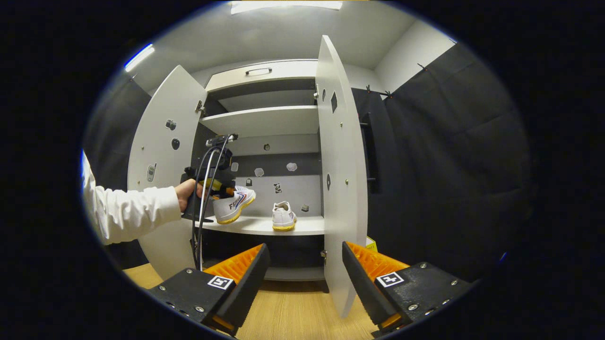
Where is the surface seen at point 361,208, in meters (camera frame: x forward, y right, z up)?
(0.175, 0.073, -0.049)

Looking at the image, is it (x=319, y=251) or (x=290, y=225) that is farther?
(x=319, y=251)

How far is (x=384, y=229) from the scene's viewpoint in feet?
2.561

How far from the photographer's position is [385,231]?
0.779 m

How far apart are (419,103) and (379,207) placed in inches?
31.71

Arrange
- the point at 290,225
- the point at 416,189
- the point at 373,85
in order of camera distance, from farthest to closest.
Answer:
the point at 373,85 → the point at 416,189 → the point at 290,225

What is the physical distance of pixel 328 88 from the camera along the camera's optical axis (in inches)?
11.15

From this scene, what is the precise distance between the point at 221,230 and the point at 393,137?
112.6 cm

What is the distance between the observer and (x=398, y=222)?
78.3 centimetres

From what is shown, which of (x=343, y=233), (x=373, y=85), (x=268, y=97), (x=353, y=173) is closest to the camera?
(x=353, y=173)

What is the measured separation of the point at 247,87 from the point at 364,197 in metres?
0.626

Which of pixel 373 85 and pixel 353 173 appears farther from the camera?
pixel 373 85

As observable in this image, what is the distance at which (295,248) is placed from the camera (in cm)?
64.5

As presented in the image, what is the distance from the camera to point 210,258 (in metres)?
0.435

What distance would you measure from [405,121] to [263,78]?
915 mm

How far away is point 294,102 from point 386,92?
34.46 inches

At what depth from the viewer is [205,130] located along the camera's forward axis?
53.4 cm

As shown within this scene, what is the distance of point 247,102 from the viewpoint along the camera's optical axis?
2.069ft

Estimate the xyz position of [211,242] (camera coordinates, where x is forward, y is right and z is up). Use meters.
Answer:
(0.506, -0.407, -0.340)

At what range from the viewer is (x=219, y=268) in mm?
80

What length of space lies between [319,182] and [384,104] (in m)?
0.937

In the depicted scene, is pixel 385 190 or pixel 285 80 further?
pixel 385 190

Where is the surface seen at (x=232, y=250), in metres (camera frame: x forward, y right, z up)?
(0.563, -0.332, -0.405)
